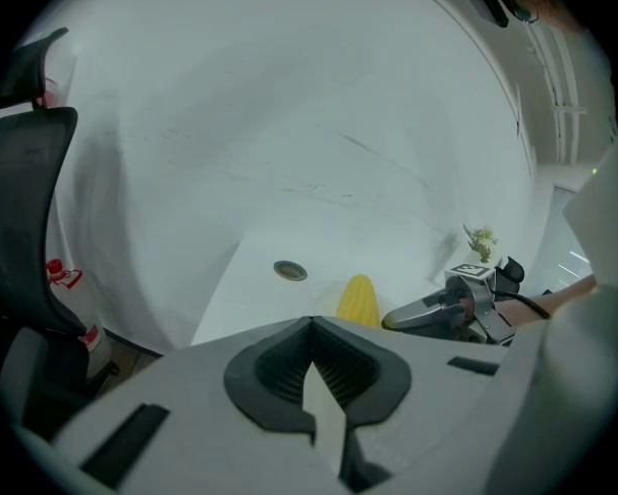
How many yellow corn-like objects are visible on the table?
There is one yellow corn-like object on the table.
Need depth of the point at (226, 195) from the camera. Answer in metres. Tell me briefly.
That's 0.321 m.
Give me the range from the camera to the point at (195, 198). Answer in metres. Tell me briefly.
0.306 m.
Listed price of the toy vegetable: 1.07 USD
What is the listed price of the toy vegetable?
1.07 USD
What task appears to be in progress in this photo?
Manipulating objects on a table
What's the camera's distance to the corn at pixel (357, 299), in metres? Tell me briefly.
Depth: 0.191 m.
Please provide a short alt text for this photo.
A wrist-camera view shows a dark gripper in front of a white table holding a yellow object, with a black chair to the left.
